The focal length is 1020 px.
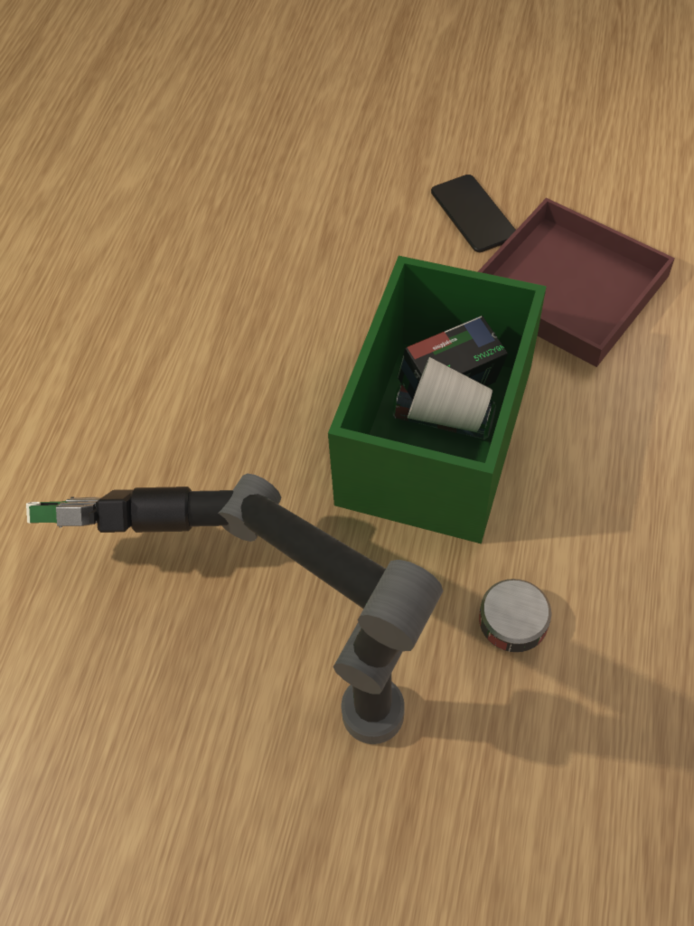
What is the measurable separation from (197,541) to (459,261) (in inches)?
24.00

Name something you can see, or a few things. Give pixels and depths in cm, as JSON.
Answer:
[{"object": "box", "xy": [456, 353], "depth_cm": 133.2}, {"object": "cup", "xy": [449, 398], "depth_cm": 123.6}]

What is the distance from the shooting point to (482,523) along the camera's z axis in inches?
50.14

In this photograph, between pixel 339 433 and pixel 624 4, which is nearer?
pixel 339 433

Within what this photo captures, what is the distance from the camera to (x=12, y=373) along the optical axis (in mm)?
1497

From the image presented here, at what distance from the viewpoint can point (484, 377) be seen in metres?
1.37

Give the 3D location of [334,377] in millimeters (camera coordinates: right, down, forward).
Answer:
(-18, -123, 1473)

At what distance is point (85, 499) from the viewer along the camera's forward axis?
48.61 inches

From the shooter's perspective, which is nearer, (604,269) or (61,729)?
(61,729)

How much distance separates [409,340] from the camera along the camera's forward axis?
1487mm

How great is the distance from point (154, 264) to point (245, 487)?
552 millimetres

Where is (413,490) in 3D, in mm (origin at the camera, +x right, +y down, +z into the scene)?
(82, 34, 1261)

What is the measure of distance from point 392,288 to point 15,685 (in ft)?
2.24

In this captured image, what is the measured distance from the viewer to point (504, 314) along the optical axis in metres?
1.38

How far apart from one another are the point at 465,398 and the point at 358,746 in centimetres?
43.0

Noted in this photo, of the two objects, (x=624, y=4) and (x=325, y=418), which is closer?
(x=325, y=418)

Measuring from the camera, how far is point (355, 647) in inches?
39.96

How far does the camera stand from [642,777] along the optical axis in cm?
115.1
